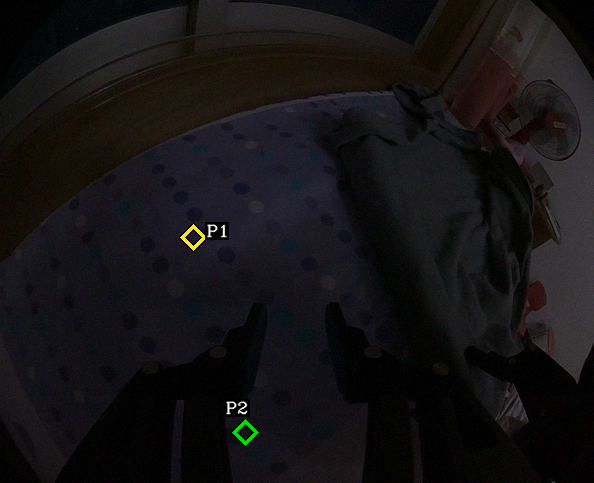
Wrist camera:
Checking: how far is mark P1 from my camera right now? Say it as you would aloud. One hundred fifty millimetres
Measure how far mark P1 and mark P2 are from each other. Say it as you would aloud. One hundred thirty-five millimetres
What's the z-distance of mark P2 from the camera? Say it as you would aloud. One hundred seven millimetres
